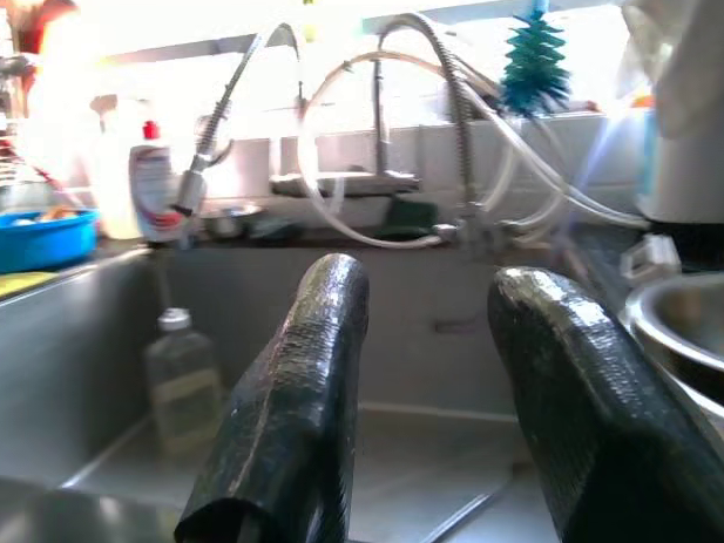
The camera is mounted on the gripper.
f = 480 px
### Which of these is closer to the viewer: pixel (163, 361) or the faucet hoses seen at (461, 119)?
The faucet hoses seen at (461, 119)

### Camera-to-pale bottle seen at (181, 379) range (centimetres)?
About 56.2 centimeters

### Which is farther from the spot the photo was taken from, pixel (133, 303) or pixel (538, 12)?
Pixel (133, 303)

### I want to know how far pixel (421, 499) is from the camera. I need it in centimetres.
About 47.9 centimeters

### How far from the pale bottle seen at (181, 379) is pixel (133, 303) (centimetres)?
About 12.8 centimeters

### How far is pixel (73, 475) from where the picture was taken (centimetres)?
About 52.4 centimeters

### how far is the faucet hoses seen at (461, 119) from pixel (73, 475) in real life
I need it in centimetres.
About 55.8 centimeters

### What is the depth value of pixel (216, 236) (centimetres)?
About 62.4 centimeters

